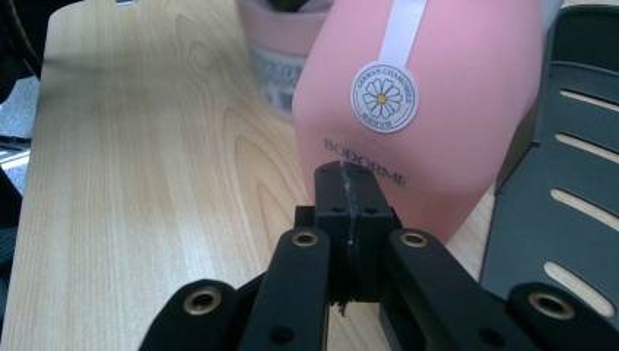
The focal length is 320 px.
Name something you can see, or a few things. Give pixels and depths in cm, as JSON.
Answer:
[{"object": "pink-topped tub", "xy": [278, 37], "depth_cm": 15.2}, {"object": "black tray", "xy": [561, 220], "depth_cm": 14.5}, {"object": "pink bottle", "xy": [451, 94], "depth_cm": 8.1}]

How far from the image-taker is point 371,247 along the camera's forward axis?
0.077 metres

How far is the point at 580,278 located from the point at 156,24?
0.347m

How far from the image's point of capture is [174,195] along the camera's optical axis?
171 millimetres

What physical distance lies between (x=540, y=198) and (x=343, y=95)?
126 millimetres

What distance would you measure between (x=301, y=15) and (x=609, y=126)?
0.179m

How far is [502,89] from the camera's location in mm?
80

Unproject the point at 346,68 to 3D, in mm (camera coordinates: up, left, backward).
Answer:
(29, -10, -87)

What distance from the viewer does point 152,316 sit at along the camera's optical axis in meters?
0.134

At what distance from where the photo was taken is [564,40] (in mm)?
193

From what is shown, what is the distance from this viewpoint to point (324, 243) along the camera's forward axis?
0.069 metres

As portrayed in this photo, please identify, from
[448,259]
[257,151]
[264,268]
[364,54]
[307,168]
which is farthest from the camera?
[257,151]

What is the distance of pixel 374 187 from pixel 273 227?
0.079 metres

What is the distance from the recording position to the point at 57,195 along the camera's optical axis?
0.177 meters

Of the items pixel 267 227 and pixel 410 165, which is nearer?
pixel 410 165

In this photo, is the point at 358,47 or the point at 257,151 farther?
the point at 257,151

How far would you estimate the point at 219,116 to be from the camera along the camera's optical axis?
0.676ft

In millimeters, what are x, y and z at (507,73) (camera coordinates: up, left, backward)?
(26, -52, -83)
